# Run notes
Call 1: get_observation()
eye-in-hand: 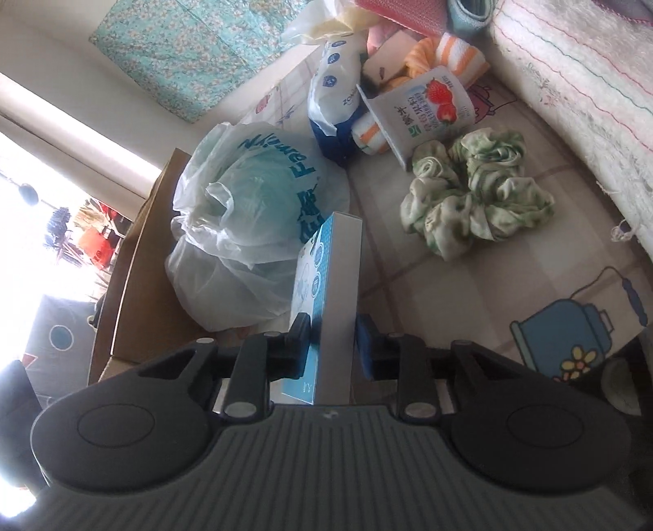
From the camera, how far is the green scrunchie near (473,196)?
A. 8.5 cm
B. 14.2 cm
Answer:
B.
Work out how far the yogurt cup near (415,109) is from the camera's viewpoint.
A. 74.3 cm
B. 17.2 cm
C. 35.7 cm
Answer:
B.
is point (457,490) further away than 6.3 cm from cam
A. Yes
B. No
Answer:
B.
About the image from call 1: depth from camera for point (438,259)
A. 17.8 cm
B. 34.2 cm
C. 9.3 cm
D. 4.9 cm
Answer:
A.
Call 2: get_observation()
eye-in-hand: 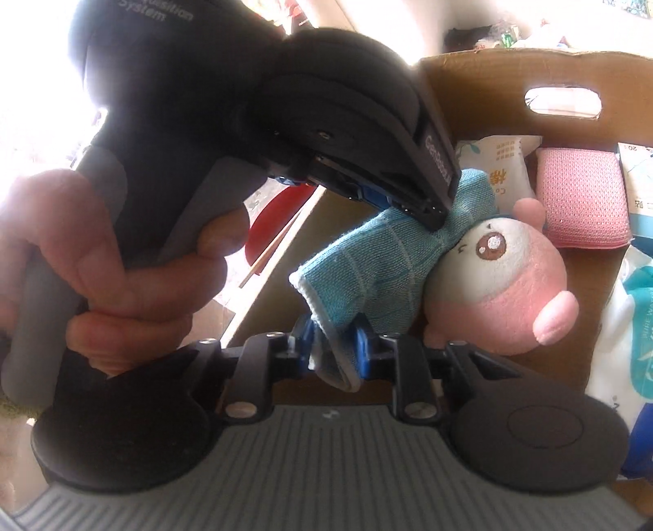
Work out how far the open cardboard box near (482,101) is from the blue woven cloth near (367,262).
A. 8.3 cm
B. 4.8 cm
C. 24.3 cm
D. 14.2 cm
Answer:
C.
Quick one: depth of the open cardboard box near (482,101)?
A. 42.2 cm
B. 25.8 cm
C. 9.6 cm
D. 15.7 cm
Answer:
B.
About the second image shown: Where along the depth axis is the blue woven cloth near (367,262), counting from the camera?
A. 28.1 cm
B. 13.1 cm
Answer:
B.
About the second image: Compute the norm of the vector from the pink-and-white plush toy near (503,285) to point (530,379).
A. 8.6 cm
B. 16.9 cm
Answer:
A.
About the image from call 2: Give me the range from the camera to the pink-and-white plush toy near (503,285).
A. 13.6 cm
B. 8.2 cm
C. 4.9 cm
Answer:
A.
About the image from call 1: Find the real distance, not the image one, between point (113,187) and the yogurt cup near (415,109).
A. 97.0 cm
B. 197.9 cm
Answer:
B.
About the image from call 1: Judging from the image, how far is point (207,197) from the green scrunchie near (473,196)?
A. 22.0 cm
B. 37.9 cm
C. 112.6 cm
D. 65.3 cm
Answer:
A.
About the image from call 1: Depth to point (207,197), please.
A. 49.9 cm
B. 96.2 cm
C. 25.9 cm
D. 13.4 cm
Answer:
C.
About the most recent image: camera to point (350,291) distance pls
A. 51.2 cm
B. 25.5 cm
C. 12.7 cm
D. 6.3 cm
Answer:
C.
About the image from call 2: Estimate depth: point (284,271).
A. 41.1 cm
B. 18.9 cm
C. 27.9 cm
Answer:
B.
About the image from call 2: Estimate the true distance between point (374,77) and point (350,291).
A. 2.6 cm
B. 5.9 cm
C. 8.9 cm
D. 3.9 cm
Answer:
C.
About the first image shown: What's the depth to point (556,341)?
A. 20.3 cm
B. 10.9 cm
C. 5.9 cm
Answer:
B.
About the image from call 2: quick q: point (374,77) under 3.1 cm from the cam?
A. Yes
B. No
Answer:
B.
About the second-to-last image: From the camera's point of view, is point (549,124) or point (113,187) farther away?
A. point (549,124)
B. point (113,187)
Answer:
B.
